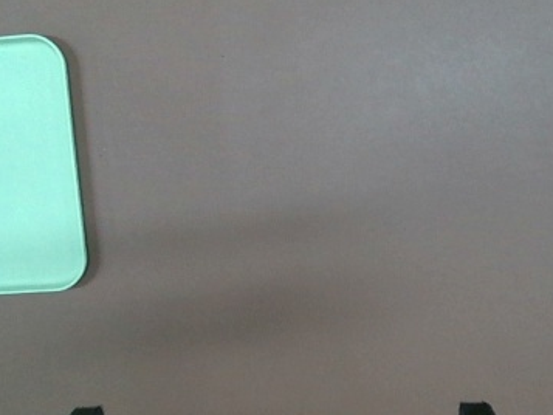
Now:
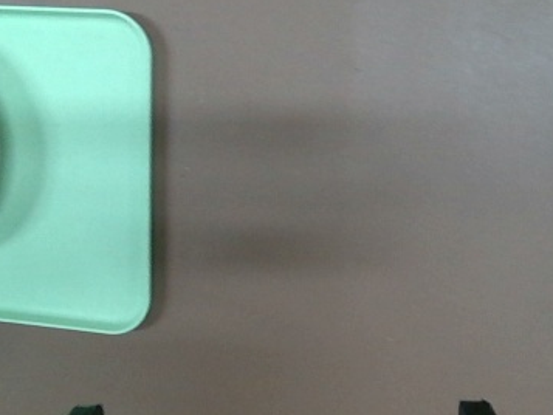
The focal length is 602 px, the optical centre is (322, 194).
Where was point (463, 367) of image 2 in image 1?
[339, 277]
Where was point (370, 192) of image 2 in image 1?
[247, 149]
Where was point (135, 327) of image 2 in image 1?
[74, 284]
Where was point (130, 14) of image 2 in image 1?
[46, 36]
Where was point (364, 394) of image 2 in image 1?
[266, 312]
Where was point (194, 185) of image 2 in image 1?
[110, 163]
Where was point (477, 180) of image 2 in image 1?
[325, 128]
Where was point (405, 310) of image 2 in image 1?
[287, 238]
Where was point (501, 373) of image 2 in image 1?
[368, 277]
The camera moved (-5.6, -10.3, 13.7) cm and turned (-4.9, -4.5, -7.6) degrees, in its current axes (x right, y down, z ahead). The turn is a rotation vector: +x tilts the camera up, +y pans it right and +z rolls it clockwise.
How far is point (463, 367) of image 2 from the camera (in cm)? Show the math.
Match in image 1: (339, 277)
Lens distortion: small
With the camera's turn undone = (339, 277) rotated by (4.9, 4.5, 7.6) degrees = (378, 230)
Shift in y = 230 - 367 = -137 px
Pixels from centre = 230 - 194 = 36 px
Depth = (focal length * move down - pixels from centre * move ahead) / shift = (602 * (-10.3) - 36 * 13.7) / (-137) = (-6200.6 - 493.2) / (-137) = -6693.8 / (-137) = 48.9 cm
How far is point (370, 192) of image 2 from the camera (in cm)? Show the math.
Match in image 1: (247, 149)
Lens distortion: small
With the camera's turn undone = (247, 149) rotated by (4.9, 4.5, 7.6) degrees = (304, 91)
Shift in y = 91 - 192 = -101 px
Pixels from centre = 91 - 194 = -103 px
Depth = (focal length * move down - pixels from centre * move ahead) / shift = (602 * (-10.3) - (-103) * 13.7) / (-101) = (-6200.6 - (-1411.1)) / (-101) = -4789.5 / (-101) = 47.4 cm
